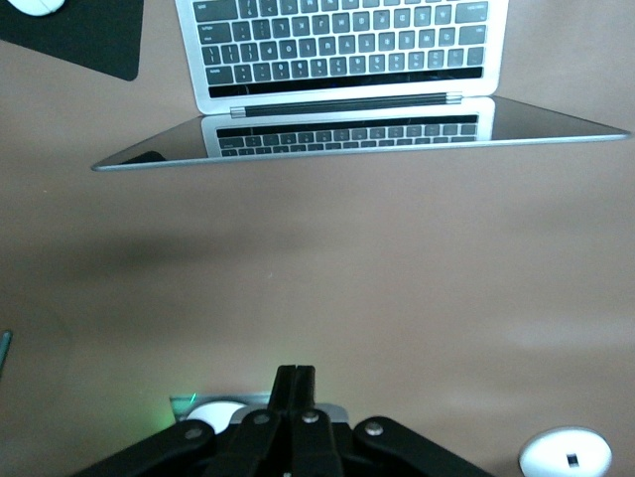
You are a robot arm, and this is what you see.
### Is distance camera to point (142, 221) smaller than 7.9 in? Write 1 for yes and 0 for no.
0

### Point (358, 101): less than 20 in from camera? Write 1 for yes and 0 for no.
1

### Estimate the distance from the camera to point (266, 53). Answer in a sentence.
Point (266, 53) lies at roughly 14.5 in from the camera.

